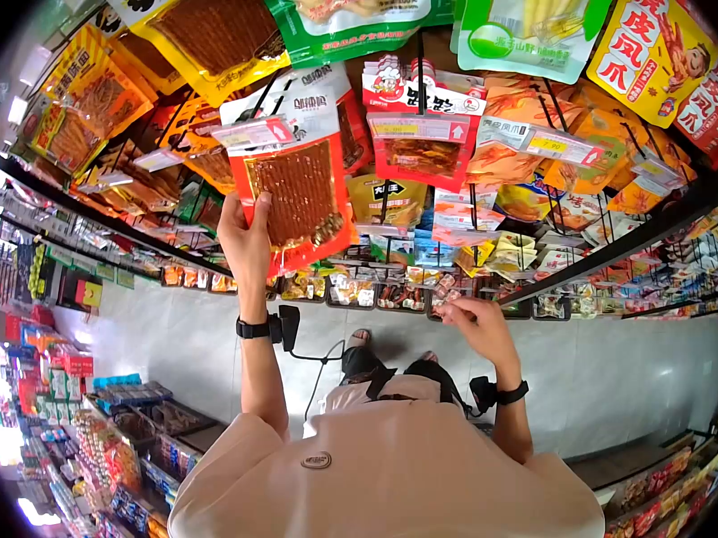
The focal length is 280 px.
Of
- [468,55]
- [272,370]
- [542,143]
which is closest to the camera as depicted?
[468,55]

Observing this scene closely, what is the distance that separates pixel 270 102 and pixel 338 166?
0.510 feet

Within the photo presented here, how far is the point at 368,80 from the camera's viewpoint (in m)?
0.316

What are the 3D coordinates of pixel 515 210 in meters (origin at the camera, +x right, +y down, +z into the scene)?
(0.478, -0.181, 0.738)

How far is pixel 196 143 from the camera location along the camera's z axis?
1.324ft

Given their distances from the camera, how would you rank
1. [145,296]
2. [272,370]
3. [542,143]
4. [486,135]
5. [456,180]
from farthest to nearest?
[145,296] → [456,180] → [272,370] → [486,135] → [542,143]

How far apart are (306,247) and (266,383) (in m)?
0.231

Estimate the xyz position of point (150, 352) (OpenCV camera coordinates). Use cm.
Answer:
(-184.8, 73.0, 183.5)

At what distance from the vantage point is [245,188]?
36.0 centimetres

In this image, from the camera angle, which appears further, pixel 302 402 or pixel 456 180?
pixel 302 402

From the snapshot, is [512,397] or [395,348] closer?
[512,397]

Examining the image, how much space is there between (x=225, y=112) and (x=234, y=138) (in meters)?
0.062

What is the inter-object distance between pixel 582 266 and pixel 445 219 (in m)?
0.339

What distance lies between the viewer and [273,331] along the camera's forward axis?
38.7 centimetres

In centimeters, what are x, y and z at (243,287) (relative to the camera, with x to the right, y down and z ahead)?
(-16.0, 2.6, 35.9)

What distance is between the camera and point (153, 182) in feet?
1.788

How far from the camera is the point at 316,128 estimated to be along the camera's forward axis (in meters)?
0.371

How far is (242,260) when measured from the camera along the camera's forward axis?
350 mm

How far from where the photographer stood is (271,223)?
400 mm

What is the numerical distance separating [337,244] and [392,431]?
0.322m

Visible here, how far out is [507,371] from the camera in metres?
0.378

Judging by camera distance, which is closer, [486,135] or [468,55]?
[468,55]

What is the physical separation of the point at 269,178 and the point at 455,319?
0.370 meters
